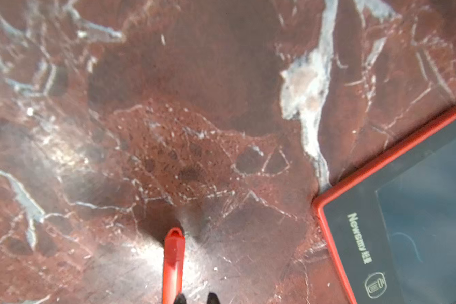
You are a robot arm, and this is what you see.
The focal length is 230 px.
Input: Estimate how much forward motion is left before the fingertips draw even with the thin red stylus. Give it in meters. Use a full sentence.
Output: The approach depth from the fingertips to the thin red stylus is about 0.012 meters.
Input: Is the robot's tool lined up with the thin red stylus, allowing 0.05 meters of error? Return a boolean.
Output: True
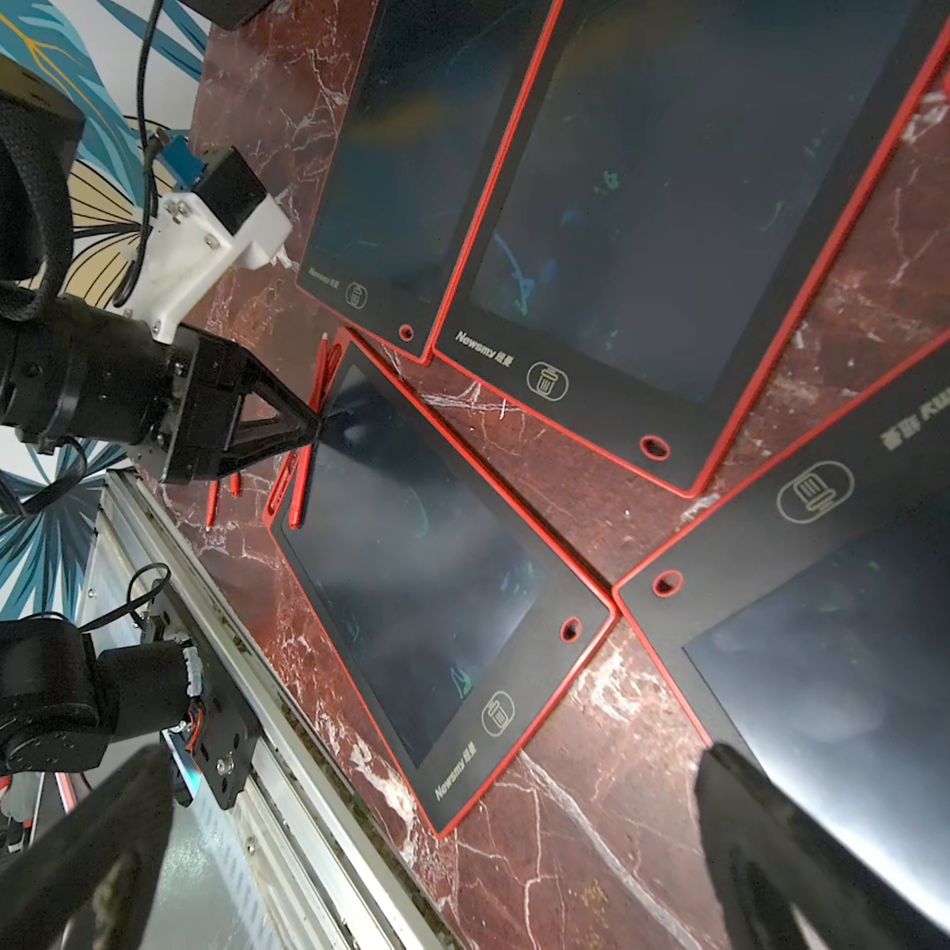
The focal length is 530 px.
Input: Estimate how much forward motion is left before the fingertips draw even with the angled tablet at pixel [467, 615]. Give it in meters. Use a full sentence.
Output: The approach depth from the fingertips to the angled tablet at pixel [467, 615] is about 0.131 meters.
Input: Is the robot's tool lined up with the angled tablet at pixel [467, 615], allowing 0.05 meters of error? Return a boolean.
Output: False
